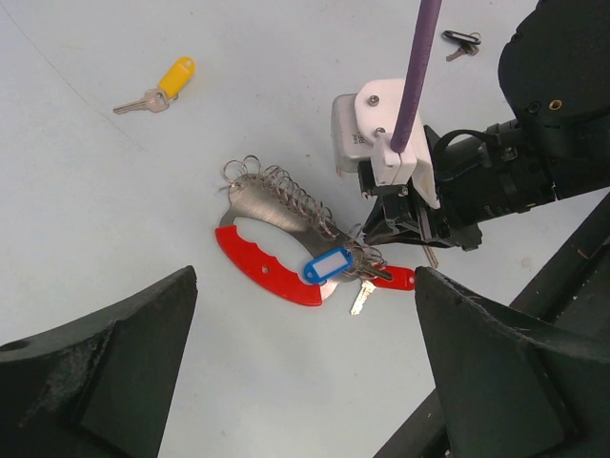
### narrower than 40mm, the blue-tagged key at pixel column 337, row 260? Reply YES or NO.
YES

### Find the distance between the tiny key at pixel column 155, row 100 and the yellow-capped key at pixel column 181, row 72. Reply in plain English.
The Euclidean distance from the tiny key at pixel column 155, row 100 to the yellow-capped key at pixel column 181, row 72 measures 39mm.

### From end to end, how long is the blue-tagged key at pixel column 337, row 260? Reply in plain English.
End to end, the blue-tagged key at pixel column 337, row 260 spans about 48mm.

